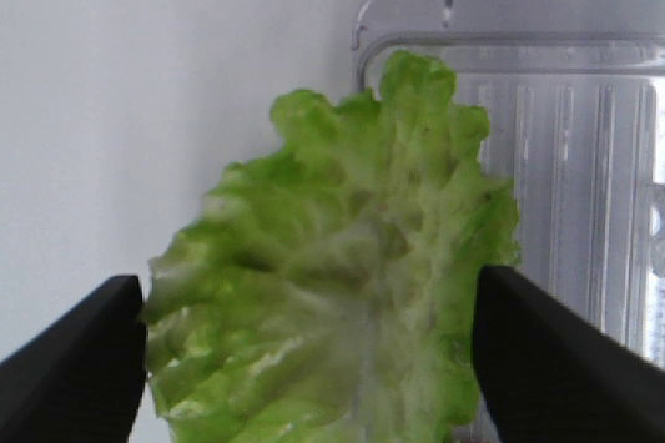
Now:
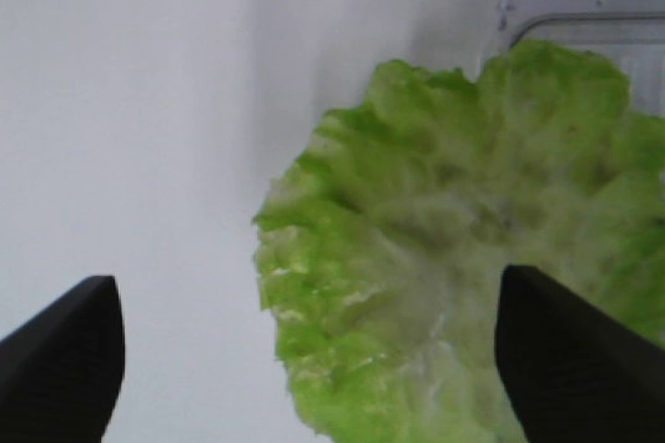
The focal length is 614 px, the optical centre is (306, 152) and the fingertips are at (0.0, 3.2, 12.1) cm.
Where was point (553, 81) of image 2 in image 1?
[410, 89]
